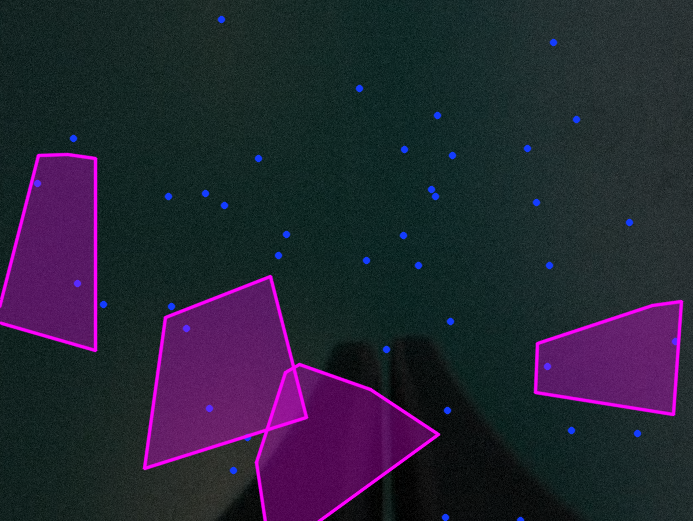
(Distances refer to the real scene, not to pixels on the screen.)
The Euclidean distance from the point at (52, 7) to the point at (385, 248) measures 20.3 centimetres.
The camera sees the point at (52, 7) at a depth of 39.4 centimetres.
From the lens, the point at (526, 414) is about 31.9 centimetres away.
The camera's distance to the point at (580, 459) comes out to 31.2 centimetres.
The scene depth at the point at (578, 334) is 31.8 centimetres.
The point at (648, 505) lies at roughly 30.5 centimetres from the camera.
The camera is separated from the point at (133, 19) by 38.3 centimetres.
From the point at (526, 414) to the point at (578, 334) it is 3.6 centimetres.
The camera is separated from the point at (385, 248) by 34.0 centimetres.
